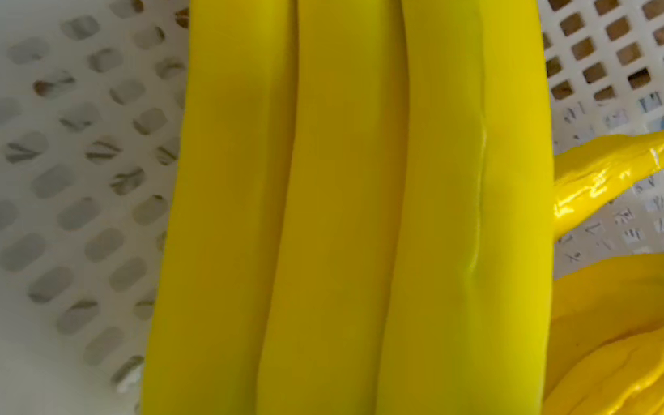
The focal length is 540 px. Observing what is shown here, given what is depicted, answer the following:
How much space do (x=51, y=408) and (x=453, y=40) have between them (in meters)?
0.114

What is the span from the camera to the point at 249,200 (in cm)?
11.0

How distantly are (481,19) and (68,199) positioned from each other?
0.102 meters

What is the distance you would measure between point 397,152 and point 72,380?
89 millimetres

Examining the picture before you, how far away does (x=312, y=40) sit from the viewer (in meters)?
0.116

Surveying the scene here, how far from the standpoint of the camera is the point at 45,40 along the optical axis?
14.3cm

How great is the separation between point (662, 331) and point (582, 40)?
0.392ft

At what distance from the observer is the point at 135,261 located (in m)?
0.142

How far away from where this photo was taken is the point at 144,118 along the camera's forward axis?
15.2 centimetres

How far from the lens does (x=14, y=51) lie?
138mm

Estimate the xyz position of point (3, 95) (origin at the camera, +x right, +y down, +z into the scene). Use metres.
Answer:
(-0.074, -0.023, 0.135)

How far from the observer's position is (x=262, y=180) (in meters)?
0.111

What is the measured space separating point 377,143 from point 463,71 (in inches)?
0.82

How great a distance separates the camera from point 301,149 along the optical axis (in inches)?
4.44

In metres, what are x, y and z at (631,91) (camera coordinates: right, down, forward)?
(0.132, -0.047, 0.232)

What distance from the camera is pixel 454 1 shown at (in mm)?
107

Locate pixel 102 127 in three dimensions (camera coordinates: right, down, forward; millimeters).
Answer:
(-57, -18, 145)
